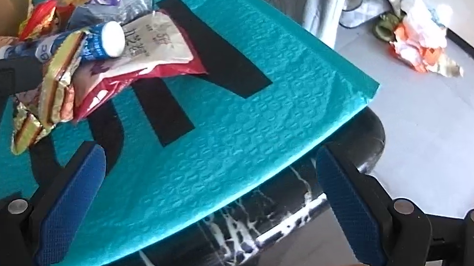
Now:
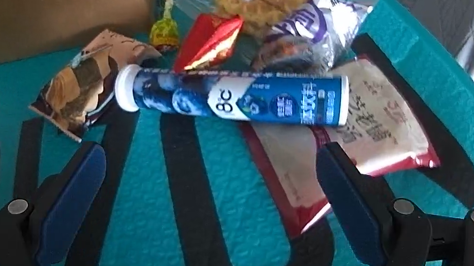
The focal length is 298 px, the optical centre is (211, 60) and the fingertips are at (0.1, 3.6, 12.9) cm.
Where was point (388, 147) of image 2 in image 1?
[139, 60]
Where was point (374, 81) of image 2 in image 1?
[156, 23]
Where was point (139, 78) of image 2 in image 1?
[4, 54]
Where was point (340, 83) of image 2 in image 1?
[105, 25]
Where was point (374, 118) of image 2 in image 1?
[143, 45]
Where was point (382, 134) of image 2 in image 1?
[140, 53]
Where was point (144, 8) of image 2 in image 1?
[15, 14]
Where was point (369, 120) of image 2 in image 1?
[138, 47]
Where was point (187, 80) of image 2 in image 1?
[28, 46]
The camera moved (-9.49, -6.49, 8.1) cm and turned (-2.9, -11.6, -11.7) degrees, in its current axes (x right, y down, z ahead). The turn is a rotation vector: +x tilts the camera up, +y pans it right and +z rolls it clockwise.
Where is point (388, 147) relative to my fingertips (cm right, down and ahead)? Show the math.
Same point in image 1: (139, 60)
Lens distortion: too large to triangulate
Estimated depth ≈ 13.4 cm
Right of the camera ≈ 9.5 cm
Down from the camera ≈ 4.6 cm
From the fingertips = (right, down, depth) - fingertips = (9.5, 4.6, 13.4) - (0.1, 3.6, 12.9) = (9.4, 1.0, 0.5) cm
Would closing now pinch that exact spot? no
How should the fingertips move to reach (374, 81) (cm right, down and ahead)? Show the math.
Same point in image 1: (156, 23)
Lens distortion: too large to triangulate
Estimated depth ≈ 17.8 cm
Right of the camera ≈ 10.9 cm
Down from the camera ≈ 1.4 cm
From the fingertips = (right, down, depth) - fingertips = (10.9, 1.4, 17.8) - (0.1, 3.6, 12.9) = (10.8, -2.2, 4.9) cm
Would closing now pinch that exact spot? no
